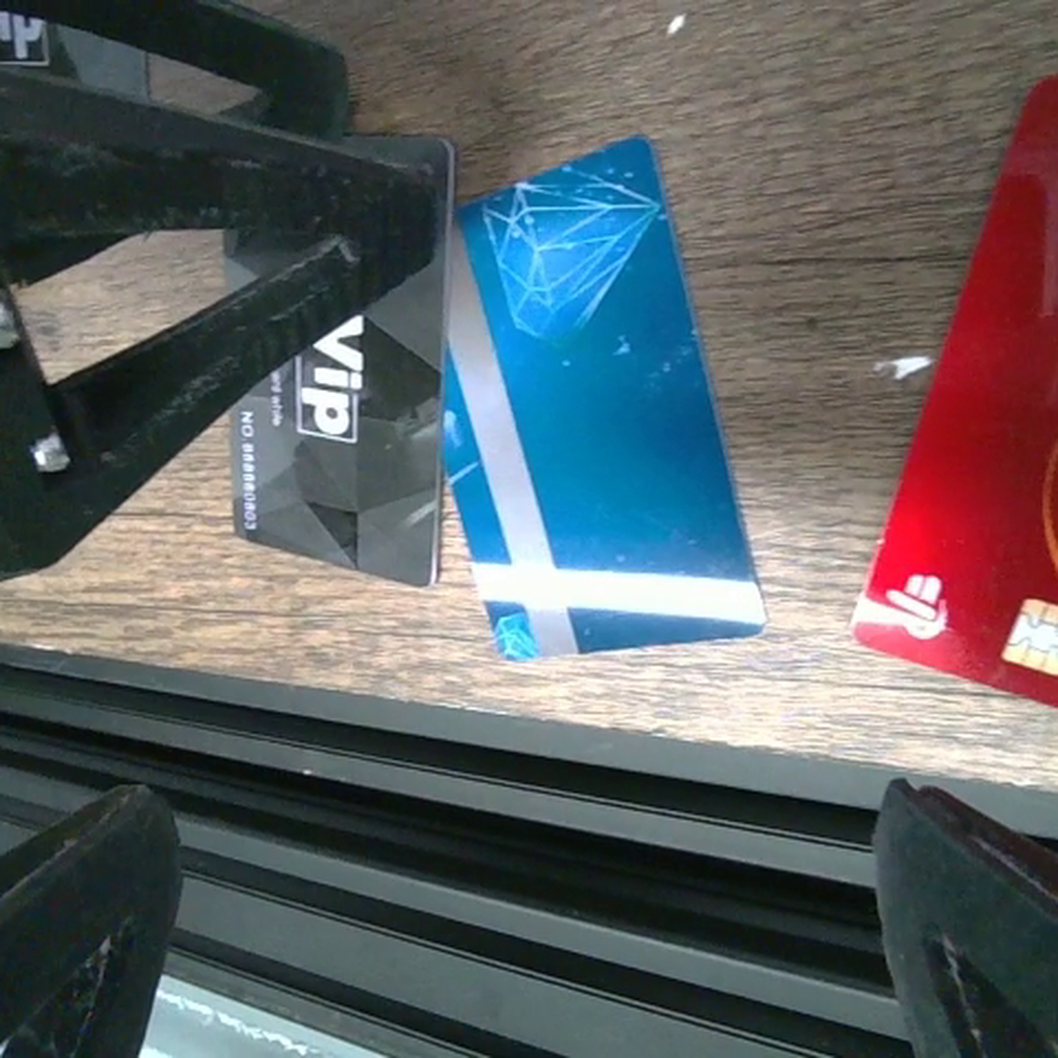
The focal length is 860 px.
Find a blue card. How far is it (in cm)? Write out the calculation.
Location: (583, 435)
Edges: (521, 183), (631, 646)
Span in the image = √((631 − 521)² + (646 − 183)²) = 476 px
True span ≈ 8.5 cm
Depth = focal length × true span / span in the image = 860 × 8.5 / 476 = 15.4 cm
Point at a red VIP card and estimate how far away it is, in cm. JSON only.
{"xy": [1048, 571], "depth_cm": 12.8}
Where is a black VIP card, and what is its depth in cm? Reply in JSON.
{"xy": [336, 439], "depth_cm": 17.8}
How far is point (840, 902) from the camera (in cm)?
16.3
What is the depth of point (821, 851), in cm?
15.9
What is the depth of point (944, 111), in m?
0.12
